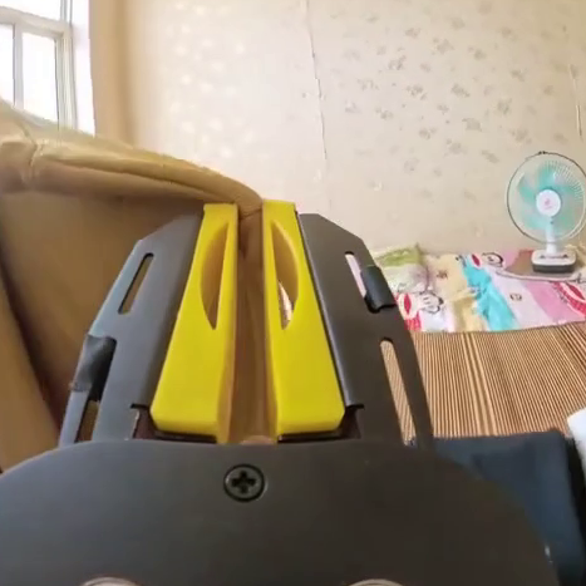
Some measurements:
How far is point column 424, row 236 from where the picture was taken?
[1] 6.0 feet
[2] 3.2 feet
[1] 6.0 feet
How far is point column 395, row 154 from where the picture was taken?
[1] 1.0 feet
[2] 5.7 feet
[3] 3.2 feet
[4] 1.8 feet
[2] 5.7 feet
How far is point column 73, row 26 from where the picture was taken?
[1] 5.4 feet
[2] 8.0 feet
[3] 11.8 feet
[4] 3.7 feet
[1] 5.4 feet
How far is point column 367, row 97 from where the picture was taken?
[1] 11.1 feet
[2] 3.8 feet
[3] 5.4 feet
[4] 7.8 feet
[3] 5.4 feet
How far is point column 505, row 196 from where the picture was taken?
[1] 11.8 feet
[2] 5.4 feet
[2] 5.4 feet
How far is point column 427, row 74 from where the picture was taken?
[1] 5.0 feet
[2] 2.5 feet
[1] 5.0 feet
